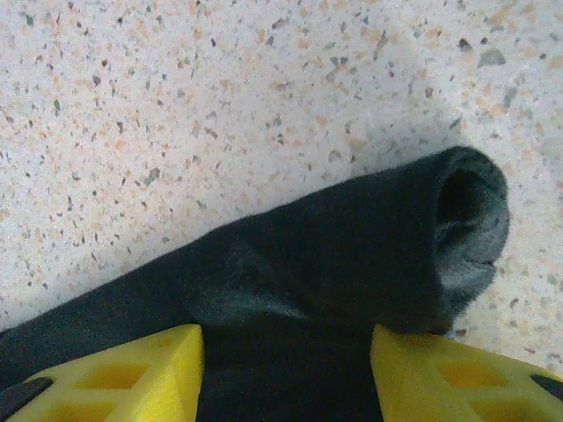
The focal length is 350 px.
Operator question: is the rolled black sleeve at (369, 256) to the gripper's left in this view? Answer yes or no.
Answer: no
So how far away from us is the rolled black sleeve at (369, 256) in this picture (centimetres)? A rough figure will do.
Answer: Roughly 8 centimeters.
